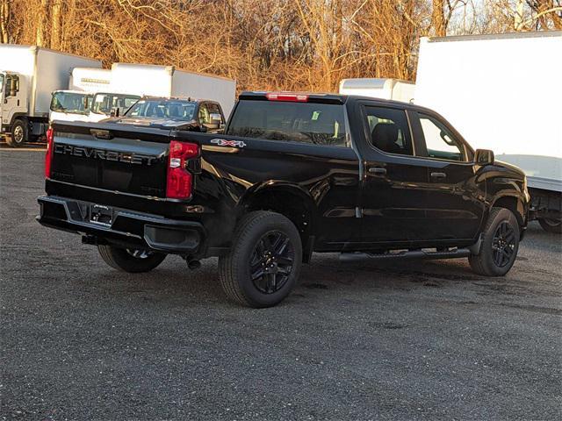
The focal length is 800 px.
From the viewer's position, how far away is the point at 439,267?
9.44 meters

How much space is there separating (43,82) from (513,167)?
74.8ft

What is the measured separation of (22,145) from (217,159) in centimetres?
2317

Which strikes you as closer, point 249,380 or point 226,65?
point 249,380

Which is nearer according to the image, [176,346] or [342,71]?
[176,346]

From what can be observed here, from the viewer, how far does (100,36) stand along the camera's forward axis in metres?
39.2

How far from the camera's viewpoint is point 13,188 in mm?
14680

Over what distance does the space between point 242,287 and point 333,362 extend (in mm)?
1372

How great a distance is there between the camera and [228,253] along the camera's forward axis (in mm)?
6344

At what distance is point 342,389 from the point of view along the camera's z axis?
465 centimetres

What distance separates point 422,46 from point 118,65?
51.8ft

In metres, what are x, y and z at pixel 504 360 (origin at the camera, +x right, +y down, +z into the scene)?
(1.55, 1.04, 5.52)

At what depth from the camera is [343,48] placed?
1483 inches

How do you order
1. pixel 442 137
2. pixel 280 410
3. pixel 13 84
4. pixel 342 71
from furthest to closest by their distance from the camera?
pixel 342 71 → pixel 13 84 → pixel 442 137 → pixel 280 410

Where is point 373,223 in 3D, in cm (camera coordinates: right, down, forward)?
(86, 12, 736)

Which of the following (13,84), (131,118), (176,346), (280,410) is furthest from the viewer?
(13,84)

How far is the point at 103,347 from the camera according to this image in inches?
203

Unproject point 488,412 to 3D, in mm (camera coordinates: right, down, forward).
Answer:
(1163, 1134, 4461)

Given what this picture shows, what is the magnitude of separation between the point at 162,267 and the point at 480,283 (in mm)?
3356

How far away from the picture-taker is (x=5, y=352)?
495cm

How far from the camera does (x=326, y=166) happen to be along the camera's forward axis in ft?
22.6

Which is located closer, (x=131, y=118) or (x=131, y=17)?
(x=131, y=118)

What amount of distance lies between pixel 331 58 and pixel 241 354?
33.8 m
